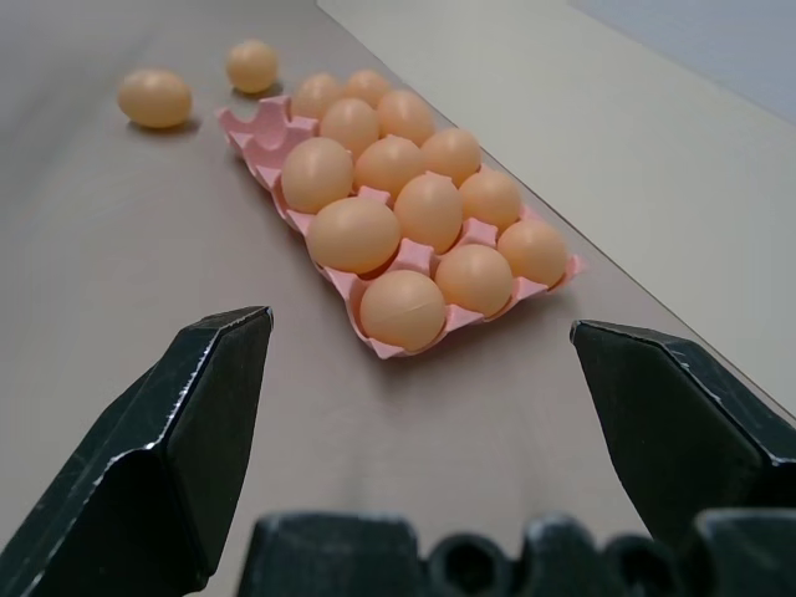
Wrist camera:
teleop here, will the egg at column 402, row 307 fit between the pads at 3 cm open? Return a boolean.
false

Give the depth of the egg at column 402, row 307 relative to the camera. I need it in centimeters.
22.0 cm

